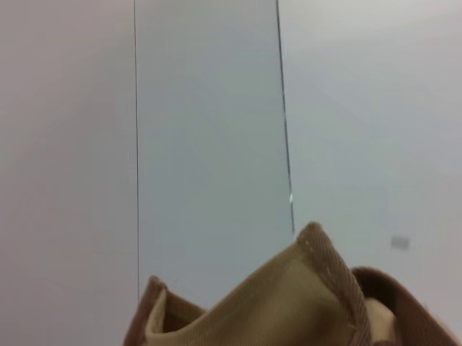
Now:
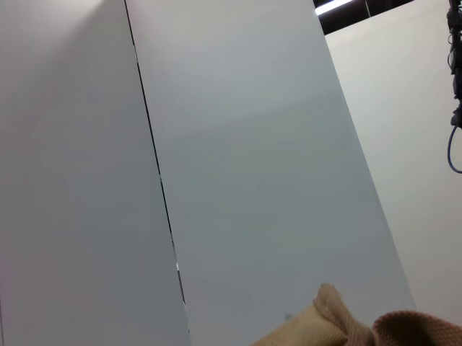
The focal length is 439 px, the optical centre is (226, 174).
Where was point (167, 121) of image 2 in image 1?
[295, 35]
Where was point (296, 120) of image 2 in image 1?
[435, 37]
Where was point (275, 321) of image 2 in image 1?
[379, 240]
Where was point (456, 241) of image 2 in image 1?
out of view
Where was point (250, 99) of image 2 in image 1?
[386, 13]
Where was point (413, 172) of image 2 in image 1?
out of view
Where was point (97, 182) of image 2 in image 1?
[223, 86]
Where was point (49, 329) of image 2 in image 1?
[173, 200]
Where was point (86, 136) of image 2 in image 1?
[218, 41]
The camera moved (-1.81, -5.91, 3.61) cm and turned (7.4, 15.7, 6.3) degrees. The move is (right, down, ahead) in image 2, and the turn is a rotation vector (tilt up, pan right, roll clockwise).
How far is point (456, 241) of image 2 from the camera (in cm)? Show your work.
In image 1: out of view, so can't triangulate
Depth ≈ 159.1 cm
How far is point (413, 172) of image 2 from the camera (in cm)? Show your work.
In image 1: out of view, so can't triangulate
Depth ≈ 168.3 cm
